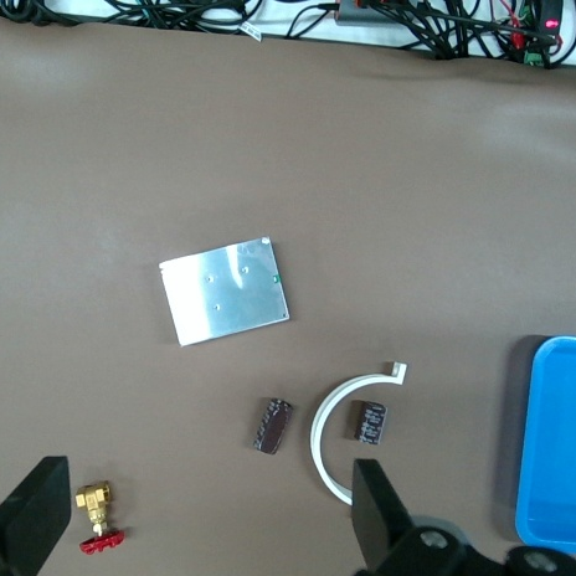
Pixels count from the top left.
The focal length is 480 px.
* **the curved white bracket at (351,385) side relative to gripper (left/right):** right
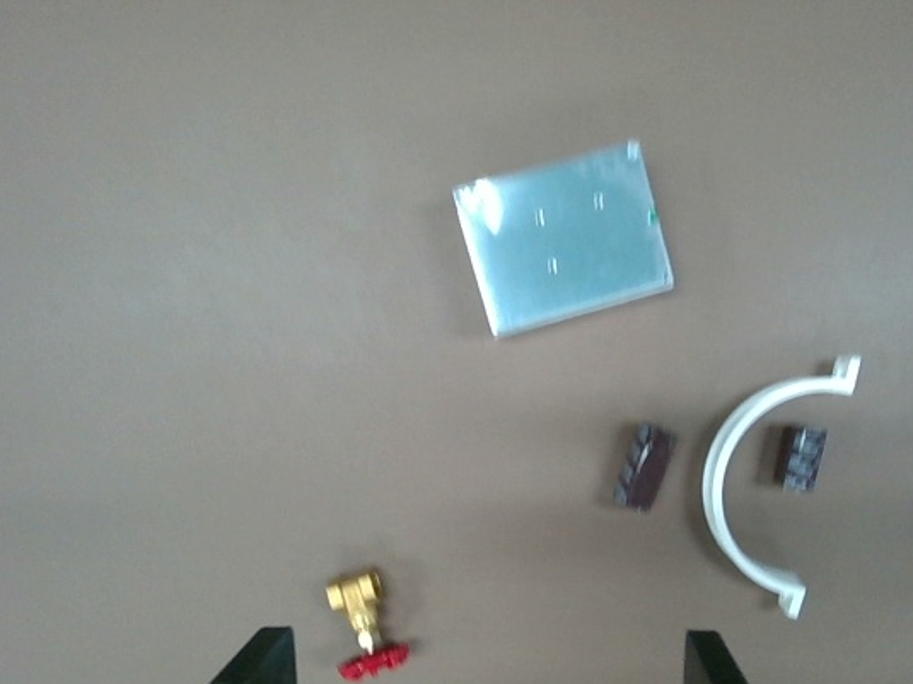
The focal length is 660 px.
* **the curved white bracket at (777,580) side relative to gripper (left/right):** right
